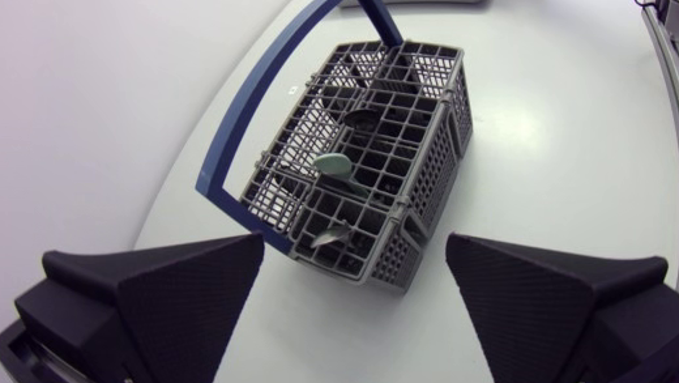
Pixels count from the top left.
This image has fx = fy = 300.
**Question:** the depth at the basket at x=435, y=169?
**Answer:** 9.5 inches

**Question:** Check whether the distance from the camera to the surface at x=303, y=179 is below 4 inches. (yes/no)
**Answer:** No

**Question:** Give me the depth of the surface at x=462, y=169.
**Answer:** 12.1 inches

**Question:** Which one's nearer, the surface at x=135, y=8 or the surface at x=199, y=360?
**Answer:** The surface at x=199, y=360

